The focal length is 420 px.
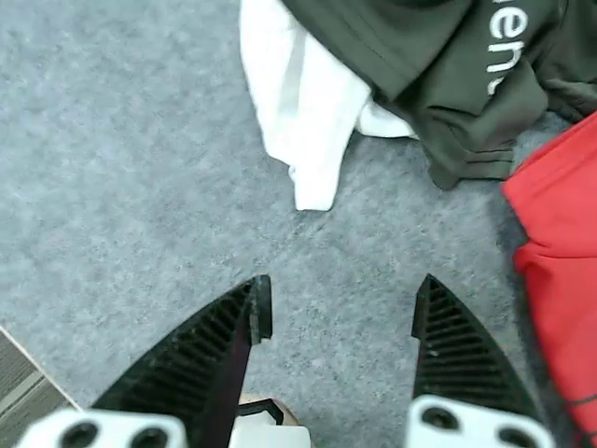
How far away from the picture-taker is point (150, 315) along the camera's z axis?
0.257m

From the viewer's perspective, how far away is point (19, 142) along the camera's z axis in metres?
0.252

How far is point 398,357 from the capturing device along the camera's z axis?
0.257 metres

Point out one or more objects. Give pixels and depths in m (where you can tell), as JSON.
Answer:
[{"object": "dark olive shirt", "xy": [447, 74], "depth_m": 0.211}, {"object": "white shirt", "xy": [308, 104], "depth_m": 0.228}, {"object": "red shirt", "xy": [560, 232]}]

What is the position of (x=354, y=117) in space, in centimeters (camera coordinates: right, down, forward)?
(3.6, -5.5, 22.6)

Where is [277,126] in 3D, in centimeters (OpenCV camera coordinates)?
(-0.5, -5.3, 24.3)

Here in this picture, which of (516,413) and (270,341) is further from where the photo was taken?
(270,341)

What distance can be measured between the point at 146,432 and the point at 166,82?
216mm

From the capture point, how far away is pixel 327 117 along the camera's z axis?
0.722ft

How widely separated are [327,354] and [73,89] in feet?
0.713

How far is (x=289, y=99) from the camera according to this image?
0.247 metres

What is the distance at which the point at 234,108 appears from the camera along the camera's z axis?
0.248 m

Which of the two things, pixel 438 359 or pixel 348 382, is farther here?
pixel 348 382

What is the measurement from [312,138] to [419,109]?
5.9 cm

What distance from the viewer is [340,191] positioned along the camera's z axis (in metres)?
0.251

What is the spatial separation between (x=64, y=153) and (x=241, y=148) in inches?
4.11

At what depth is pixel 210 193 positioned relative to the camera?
0.826 ft
